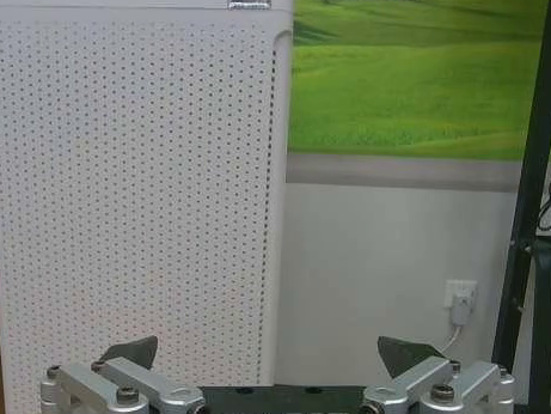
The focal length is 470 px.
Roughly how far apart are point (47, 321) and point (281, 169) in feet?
1.773

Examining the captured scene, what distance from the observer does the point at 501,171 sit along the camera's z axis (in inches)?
52.10

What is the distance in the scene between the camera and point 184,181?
32.74 inches

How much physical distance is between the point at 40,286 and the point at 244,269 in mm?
398

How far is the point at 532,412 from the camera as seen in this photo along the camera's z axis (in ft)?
3.542

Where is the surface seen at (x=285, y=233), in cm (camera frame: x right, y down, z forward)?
(2.7, 8.0, 136.9)

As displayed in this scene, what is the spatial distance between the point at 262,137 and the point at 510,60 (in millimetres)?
824

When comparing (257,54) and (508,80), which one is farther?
(508,80)

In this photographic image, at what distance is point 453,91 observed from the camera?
129.8 cm

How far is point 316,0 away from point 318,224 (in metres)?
0.598

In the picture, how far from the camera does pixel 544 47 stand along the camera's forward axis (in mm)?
1157

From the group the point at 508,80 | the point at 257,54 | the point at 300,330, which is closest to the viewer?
the point at 257,54

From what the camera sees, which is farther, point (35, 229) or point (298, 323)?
point (298, 323)

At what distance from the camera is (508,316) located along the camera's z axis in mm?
1235

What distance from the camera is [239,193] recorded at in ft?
2.727

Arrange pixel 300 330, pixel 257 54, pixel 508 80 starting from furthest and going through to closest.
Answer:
pixel 300 330 > pixel 508 80 > pixel 257 54

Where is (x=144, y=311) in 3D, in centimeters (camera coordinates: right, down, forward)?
(-24.9, 19.9, 86.8)

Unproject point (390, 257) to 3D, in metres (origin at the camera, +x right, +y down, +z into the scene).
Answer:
(0.329, 0.149, 1.371)

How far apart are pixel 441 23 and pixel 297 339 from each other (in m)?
0.960

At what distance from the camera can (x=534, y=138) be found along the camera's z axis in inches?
46.34

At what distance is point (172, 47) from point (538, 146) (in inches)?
35.16

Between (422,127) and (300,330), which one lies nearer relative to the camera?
(422,127)

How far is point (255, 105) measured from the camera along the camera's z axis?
0.810 meters
